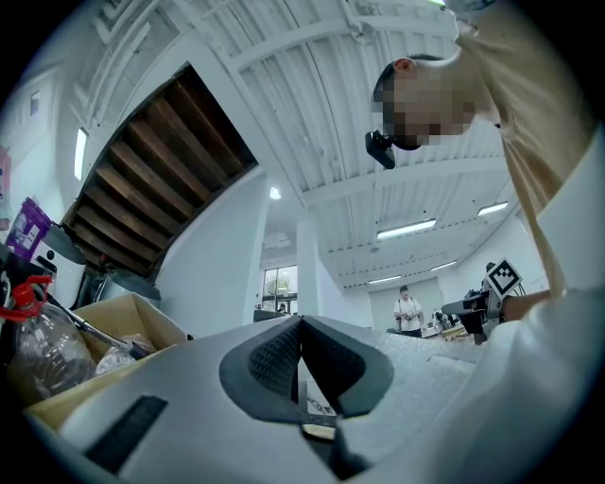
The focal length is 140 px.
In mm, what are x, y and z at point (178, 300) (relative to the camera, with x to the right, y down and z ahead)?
(-1198, 545, 1069)

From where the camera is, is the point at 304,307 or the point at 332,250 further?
the point at 332,250

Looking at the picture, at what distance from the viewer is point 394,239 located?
3.145 metres

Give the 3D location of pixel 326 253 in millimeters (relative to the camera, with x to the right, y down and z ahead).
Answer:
(616, 262, 3647)

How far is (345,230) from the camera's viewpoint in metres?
2.926

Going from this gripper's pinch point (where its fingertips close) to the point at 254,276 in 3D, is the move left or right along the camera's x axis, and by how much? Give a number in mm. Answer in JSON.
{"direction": "left", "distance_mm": 345}

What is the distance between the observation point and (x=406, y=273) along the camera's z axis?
14.513 ft

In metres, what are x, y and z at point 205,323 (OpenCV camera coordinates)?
(-0.687, 0.569, 0.823)

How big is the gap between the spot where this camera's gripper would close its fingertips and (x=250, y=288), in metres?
0.892

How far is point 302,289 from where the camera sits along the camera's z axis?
1.653 metres

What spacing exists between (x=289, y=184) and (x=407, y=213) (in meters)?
2.367

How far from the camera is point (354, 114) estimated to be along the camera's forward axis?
1.181m

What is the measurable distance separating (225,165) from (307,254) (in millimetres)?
1500

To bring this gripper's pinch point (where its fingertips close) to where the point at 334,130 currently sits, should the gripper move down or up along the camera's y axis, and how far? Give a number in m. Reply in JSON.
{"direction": "up", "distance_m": 1.329}

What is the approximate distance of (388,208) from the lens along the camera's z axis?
7.736 feet

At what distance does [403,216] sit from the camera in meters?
2.526

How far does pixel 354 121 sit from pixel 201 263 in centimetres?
216.5

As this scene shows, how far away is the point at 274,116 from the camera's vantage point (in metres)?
1.208

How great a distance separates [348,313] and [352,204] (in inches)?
173.34

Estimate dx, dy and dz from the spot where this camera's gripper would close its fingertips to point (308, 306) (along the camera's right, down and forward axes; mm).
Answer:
(58, 651, 1408)

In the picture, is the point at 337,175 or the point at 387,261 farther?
the point at 387,261

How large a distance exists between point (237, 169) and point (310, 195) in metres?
1.038

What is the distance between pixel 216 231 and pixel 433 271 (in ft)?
21.106

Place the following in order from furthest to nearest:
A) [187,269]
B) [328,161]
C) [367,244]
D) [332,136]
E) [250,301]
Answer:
[367,244] > [328,161] > [332,136] > [187,269] > [250,301]

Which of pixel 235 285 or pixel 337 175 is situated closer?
pixel 235 285

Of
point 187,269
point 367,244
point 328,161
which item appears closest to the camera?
point 187,269

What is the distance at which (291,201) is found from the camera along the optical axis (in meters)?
1.907
